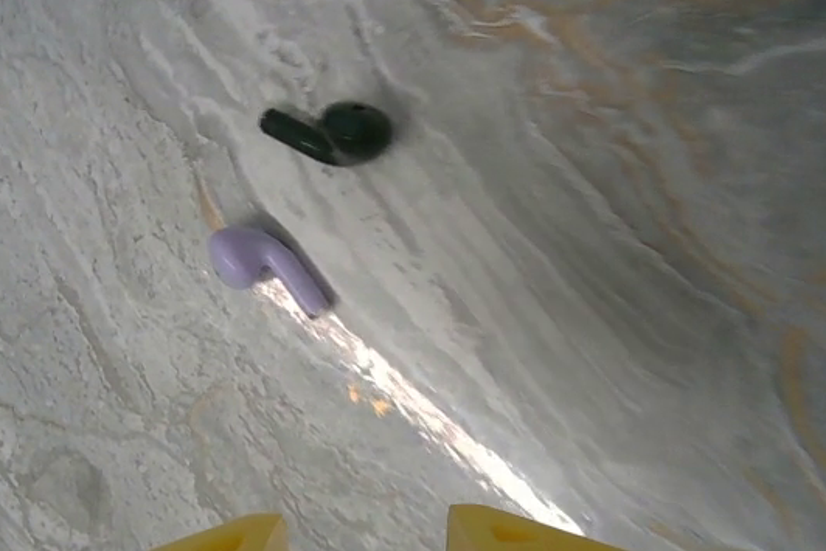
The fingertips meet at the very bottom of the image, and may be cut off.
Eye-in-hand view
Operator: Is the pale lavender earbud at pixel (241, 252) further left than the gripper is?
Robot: yes
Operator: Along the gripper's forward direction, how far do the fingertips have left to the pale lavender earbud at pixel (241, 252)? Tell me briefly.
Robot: Roughly 2.6 inches.
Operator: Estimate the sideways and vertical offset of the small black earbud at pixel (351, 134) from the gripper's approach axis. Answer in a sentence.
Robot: You'd move 0.1 inches left and 2.0 inches up.
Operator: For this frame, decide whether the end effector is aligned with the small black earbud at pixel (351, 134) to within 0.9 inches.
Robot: no
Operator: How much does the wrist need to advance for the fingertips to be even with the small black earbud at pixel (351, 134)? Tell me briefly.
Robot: About 2.3 inches.
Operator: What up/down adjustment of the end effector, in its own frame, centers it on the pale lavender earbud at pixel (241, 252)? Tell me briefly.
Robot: Looks like 0.9 inches up.
